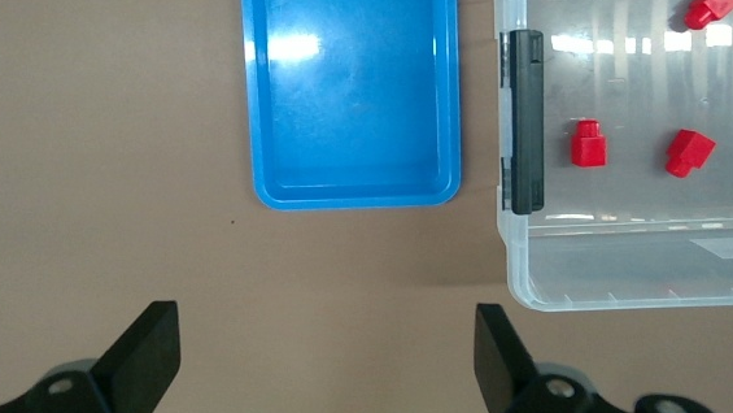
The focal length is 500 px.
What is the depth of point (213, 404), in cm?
71.1
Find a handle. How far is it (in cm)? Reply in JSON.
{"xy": [520, 124], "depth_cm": 48.3}
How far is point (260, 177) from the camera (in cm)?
64.6
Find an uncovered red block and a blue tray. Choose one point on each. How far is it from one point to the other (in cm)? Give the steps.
Uncovered red block: pixel (588, 143), depth ≈ 61.6 cm
Blue tray: pixel (251, 74), depth ≈ 63.3 cm
Gap across the image ≈ 42.6 cm
Depth gap = 63.3 − 61.6 = 1.7 cm
Straight-line distance = √(gap across the image² + depth gap²) = √(42.6² + 1.7²) = 42.6 cm
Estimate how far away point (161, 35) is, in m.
0.653
